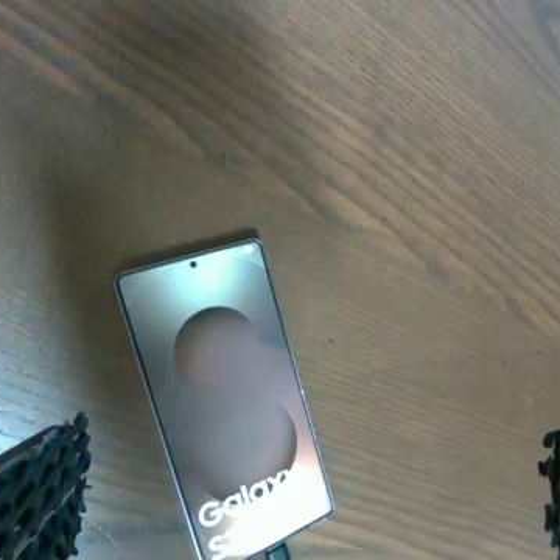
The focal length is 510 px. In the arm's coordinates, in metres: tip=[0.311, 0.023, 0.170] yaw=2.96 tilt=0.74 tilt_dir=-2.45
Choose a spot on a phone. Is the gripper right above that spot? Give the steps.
Phone: at (198, 302)
Going straight down, the gripper lands at: (145, 376)
Gap right in the image ~ 0.024 m
Gap up in the image ~ 0.036 m
Image right, in the arm's axes = (cos(yaw), sin(yaw)) = (cos(2.96), sin(2.96)) = (-0.984, 0.181)
Image up, in the arm's axes = (-sin(yaw), cos(yaw)) = (-0.181, -0.984)
Move = gap right * image right + gap up * image up = 0.024 * (-0.984, 0.181) + 0.036 * (-0.181, -0.984) = (-0.030, -0.031) m
Target = tip + move = (0.311, 0.023) + (-0.030, -0.031) = (0.281, -0.008) m
Length of the move = sqrt((-0.030)**2 + (-0.031)**2) = 0.043 m
Lined up (within 0.02 m)? 0.043 >= 0.02, so no
